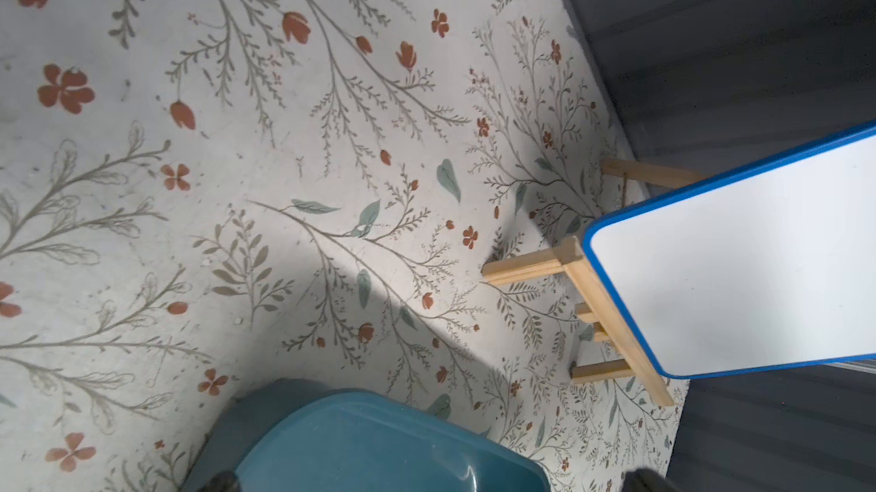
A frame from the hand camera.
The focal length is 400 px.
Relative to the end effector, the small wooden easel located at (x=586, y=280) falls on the right.
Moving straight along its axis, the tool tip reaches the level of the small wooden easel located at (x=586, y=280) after one hundred sixty-six millimetres.
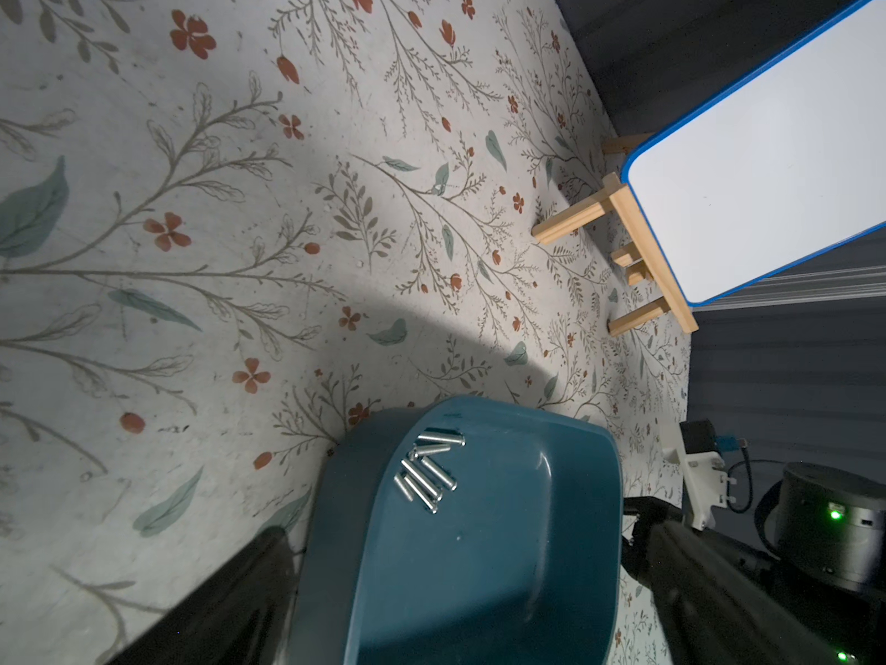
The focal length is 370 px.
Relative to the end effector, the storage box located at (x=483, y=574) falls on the right.
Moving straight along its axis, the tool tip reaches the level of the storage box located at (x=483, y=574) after one hundred three millimetres.
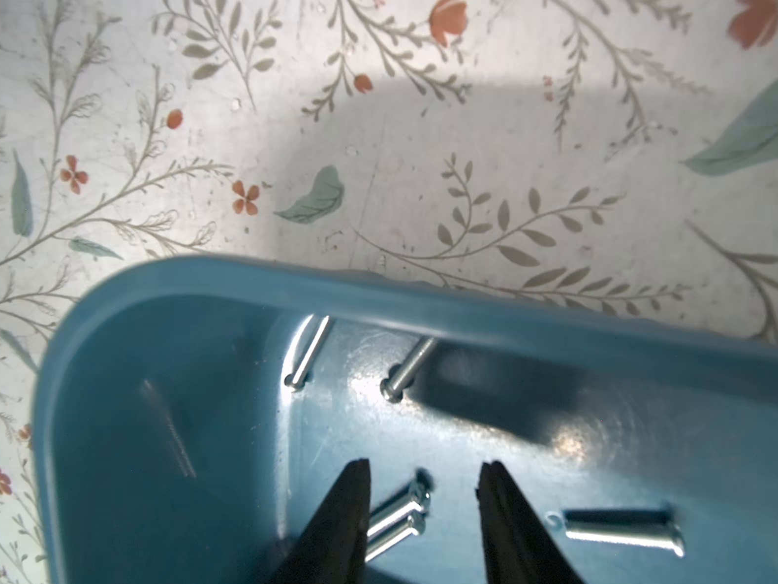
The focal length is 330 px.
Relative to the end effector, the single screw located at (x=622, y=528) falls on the right.
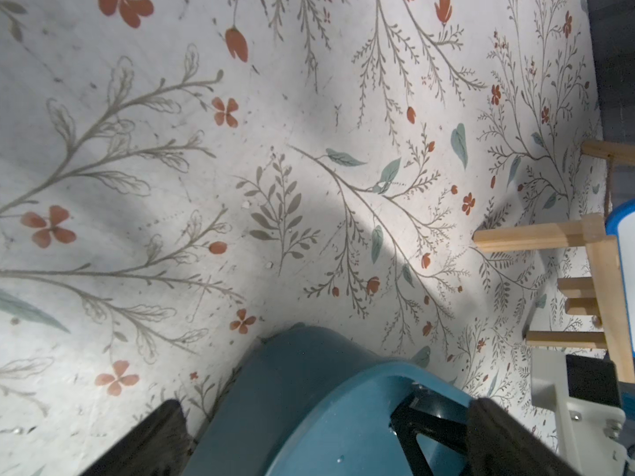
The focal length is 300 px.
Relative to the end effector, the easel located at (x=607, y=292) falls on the right.
